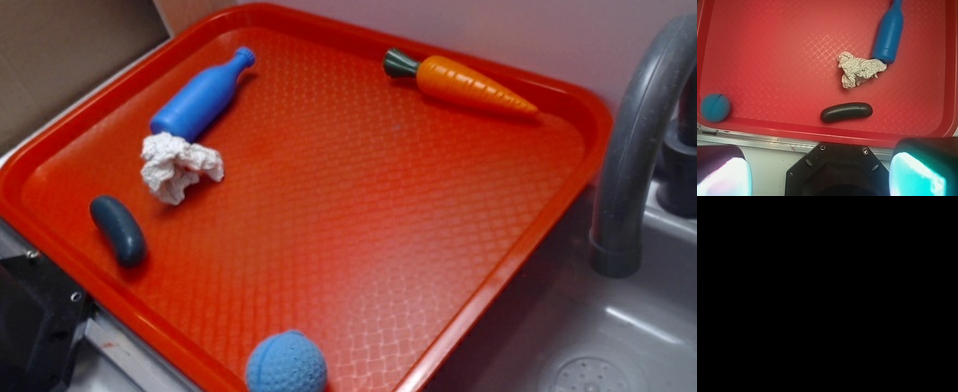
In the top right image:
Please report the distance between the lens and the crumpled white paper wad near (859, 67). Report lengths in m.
0.256 m
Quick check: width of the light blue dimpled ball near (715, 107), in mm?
40 mm
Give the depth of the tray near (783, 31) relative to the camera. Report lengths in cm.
29.7 cm
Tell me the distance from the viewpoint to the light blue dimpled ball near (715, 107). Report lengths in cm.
25.9 cm
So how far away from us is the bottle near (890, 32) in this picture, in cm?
26.5 cm
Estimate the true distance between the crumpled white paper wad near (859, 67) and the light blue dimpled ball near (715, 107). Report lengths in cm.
20.3 cm
